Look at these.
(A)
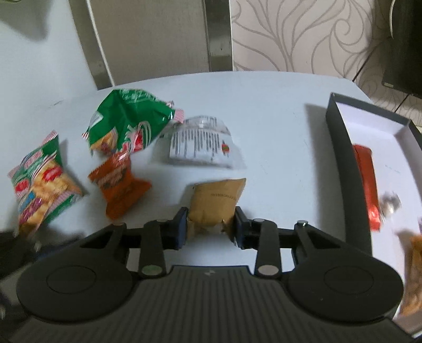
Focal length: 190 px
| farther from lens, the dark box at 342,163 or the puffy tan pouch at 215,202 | the dark box |
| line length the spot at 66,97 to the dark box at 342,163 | 77.8 cm |
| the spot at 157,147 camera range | 23.7 cm |
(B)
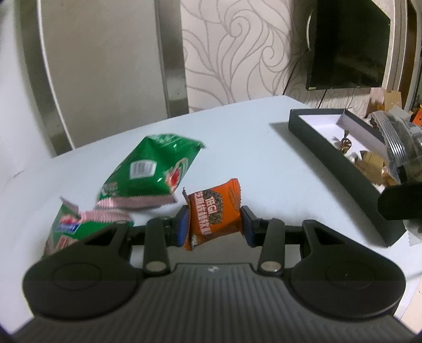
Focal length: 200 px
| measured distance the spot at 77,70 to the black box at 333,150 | 52.6 cm |
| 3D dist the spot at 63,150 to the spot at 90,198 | 27.8 cm |
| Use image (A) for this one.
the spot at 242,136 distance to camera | 23.6 cm |
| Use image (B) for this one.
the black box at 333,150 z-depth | 25.1 cm |
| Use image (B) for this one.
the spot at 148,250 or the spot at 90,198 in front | the spot at 148,250 |
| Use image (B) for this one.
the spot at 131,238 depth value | 8.3 cm |
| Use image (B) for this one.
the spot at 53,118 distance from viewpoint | 34.4 cm |
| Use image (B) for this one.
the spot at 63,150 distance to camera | 39.5 cm |
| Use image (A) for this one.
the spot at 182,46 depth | 39.7 cm |
